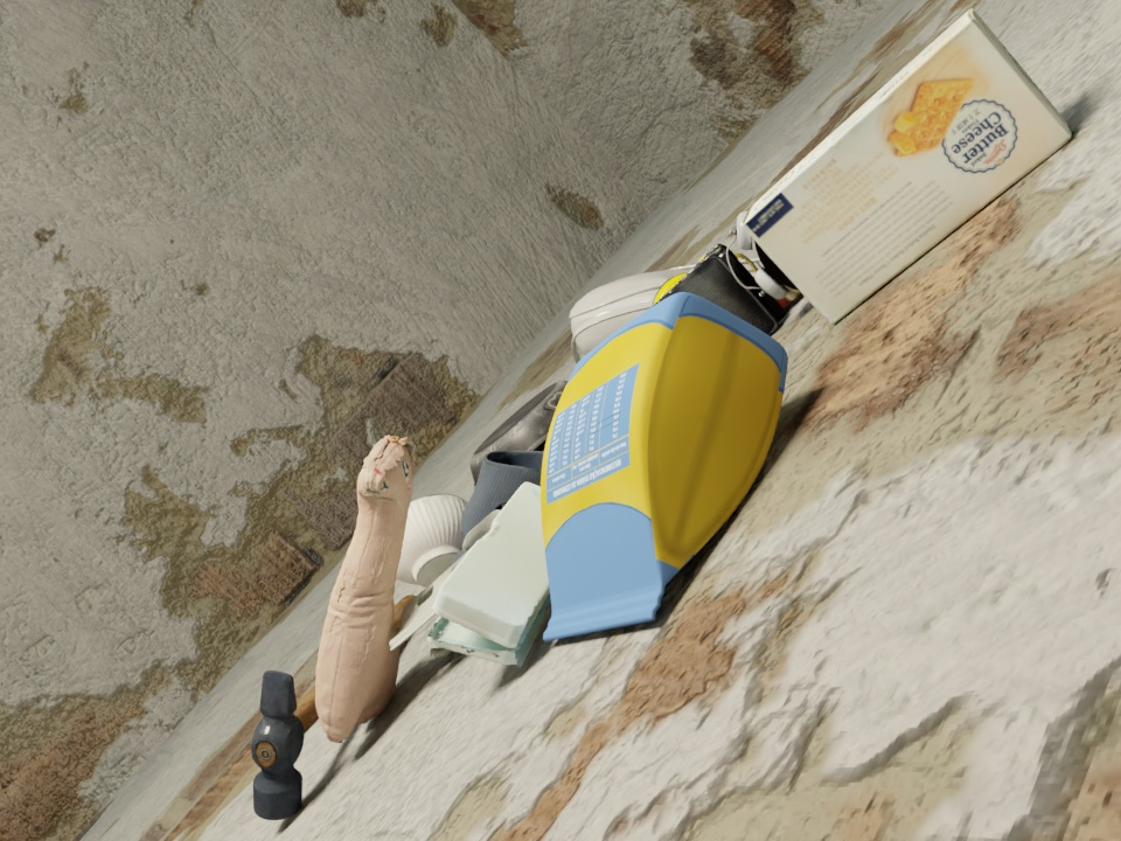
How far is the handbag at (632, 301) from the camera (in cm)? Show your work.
Edges: (574, 355), (694, 266)
Physical size ~ 16.0 cm
Size in pixels = sqrt((694 - 574)**2 + (355 - 266)**2) = 149 px
Focal length ~ 1070 px
Distance = focal length * physical size / size in pixels = 1070 * 16.0 / 149 = 114.9 cm
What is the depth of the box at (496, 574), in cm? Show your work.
Edges: (524, 483), (482, 658)
Physical size ~ 13.6 cm
Size in pixels = sqrt((524 - 482)**2 + (658 - 483)**2) = 180 px
Distance = focal length * physical size / size in pixels = 1070 * 13.6 / 180 = 80.8 cm
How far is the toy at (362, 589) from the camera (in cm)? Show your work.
Edges: (380, 439), (349, 736)
Physical size ~ 26.3 cm
Size in pixels = sqrt((380 - 349)**2 + (736 - 439)**2) = 299 px
Distance = focal length * physical size / size in pixels = 1070 * 26.3 / 299 = 94.1 cm
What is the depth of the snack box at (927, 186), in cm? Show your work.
Edges: (788, 277), (1022, 68)
Physical size ~ 22.3 cm
Size in pixels = sqrt((1022 - 788)**2 + (277 - 68)**2) = 314 px
Distance = focal length * physical size / size in pixels = 1070 * 22.3 / 314 = 76.0 cm
